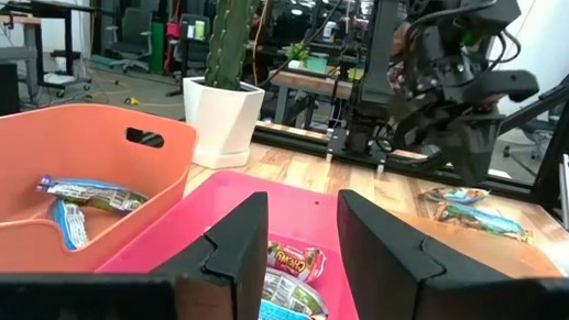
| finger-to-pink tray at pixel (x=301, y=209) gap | 0.356 m |
